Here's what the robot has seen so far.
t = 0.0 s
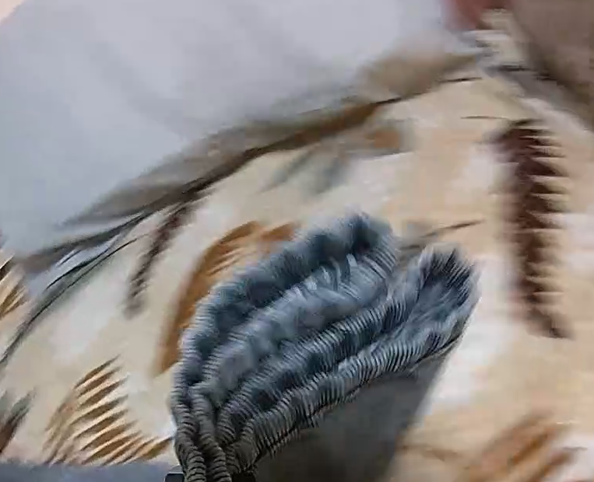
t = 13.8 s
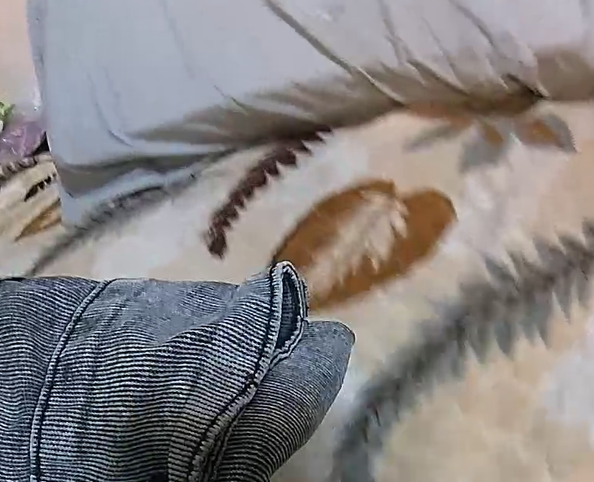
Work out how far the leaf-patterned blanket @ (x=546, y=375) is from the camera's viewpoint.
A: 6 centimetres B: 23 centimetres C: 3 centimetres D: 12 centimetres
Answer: B: 23 centimetres
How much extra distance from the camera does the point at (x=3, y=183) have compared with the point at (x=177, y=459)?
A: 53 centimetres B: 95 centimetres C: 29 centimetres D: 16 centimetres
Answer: A: 53 centimetres
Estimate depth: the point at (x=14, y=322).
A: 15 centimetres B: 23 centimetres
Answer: A: 15 centimetres
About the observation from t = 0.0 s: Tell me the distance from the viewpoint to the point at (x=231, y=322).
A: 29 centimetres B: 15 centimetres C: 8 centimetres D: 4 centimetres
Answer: B: 15 centimetres
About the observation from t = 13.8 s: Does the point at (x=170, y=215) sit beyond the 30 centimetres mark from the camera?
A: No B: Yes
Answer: B: Yes
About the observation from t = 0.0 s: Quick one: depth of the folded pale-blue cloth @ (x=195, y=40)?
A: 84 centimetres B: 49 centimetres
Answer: B: 49 centimetres
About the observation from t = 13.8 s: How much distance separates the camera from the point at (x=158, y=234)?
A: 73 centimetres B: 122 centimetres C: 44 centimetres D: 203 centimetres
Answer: C: 44 centimetres
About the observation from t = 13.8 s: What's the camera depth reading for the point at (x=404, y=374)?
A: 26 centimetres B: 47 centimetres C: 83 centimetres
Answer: A: 26 centimetres
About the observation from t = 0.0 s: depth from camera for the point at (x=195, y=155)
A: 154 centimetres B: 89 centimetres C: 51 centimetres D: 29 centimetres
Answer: C: 51 centimetres
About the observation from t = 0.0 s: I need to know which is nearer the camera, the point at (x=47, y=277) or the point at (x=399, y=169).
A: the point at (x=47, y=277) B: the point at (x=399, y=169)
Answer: B: the point at (x=399, y=169)
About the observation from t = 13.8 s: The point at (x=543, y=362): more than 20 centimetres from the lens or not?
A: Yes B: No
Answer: A: Yes
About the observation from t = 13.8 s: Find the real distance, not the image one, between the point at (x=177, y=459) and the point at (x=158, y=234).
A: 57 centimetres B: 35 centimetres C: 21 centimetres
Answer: B: 35 centimetres
